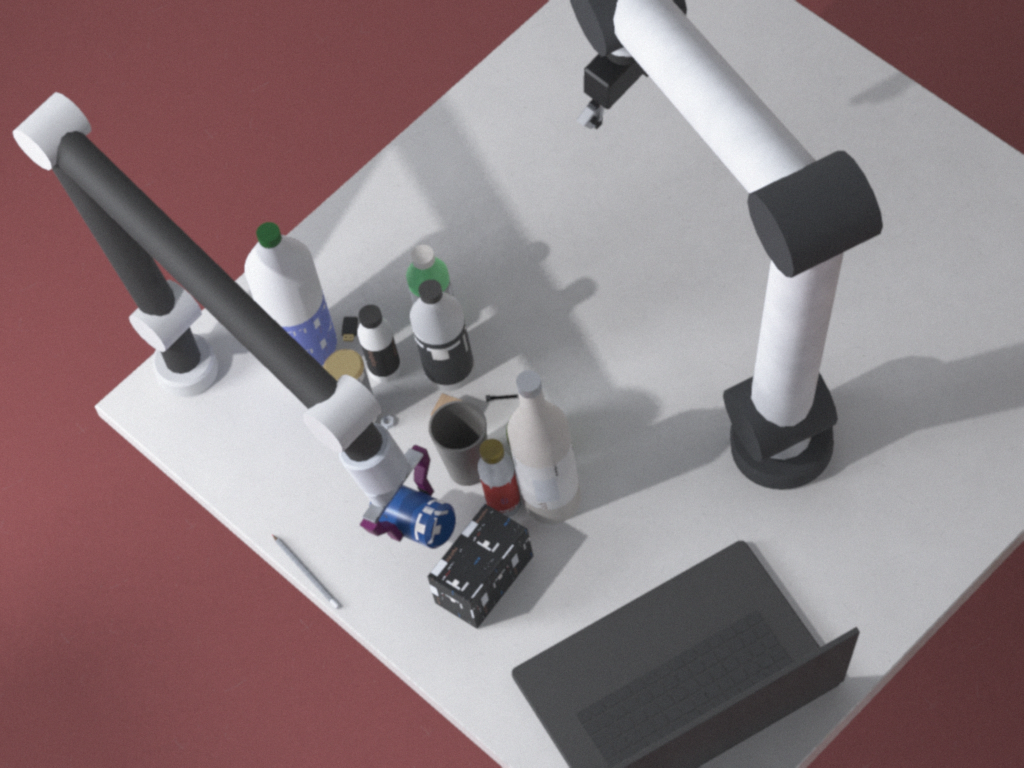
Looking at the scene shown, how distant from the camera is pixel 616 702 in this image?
11.750 ft

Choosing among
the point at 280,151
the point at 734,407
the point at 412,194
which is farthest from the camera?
the point at 280,151

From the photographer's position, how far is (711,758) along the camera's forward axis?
11.609 feet

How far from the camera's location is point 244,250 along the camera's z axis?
4732 mm

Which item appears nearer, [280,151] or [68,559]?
[68,559]

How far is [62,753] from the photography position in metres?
4.310

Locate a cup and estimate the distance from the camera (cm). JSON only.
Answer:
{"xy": [459, 439], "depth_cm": 377.1}

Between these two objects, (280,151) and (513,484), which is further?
(280,151)

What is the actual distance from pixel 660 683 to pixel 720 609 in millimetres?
125

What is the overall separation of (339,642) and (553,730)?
0.841 metres

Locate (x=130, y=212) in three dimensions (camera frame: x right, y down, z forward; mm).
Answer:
(-461, -207, 3498)

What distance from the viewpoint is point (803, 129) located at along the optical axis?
4000 mm

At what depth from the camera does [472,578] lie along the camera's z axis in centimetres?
361.6

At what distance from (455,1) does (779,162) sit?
74.86 inches

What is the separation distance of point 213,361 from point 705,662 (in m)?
0.792

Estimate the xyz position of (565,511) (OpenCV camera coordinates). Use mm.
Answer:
(69, 163, 3713)

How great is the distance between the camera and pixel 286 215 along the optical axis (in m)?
4.758

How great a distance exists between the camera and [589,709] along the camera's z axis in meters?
3.582
